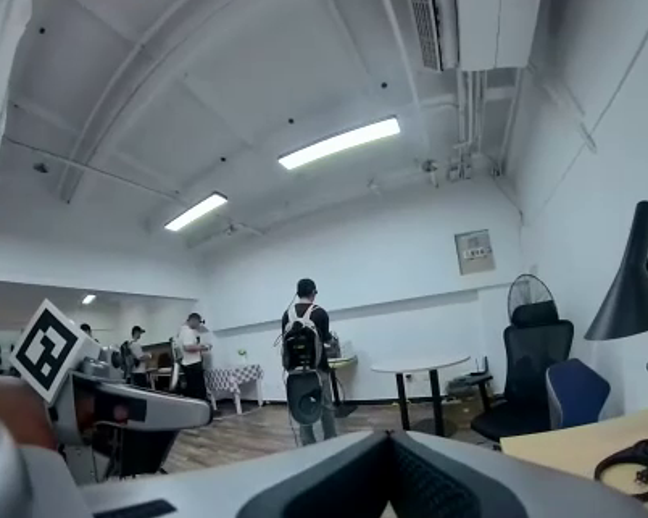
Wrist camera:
Which is farther away in this picture, point (500, 271) or point (340, 250)?
Point (340, 250).

Could you figure out which of point (611, 350) and point (421, 128) is farther away?
Point (421, 128).

Compute the depth of point (176, 275) in camera coordinates. Round it.
~476 cm.

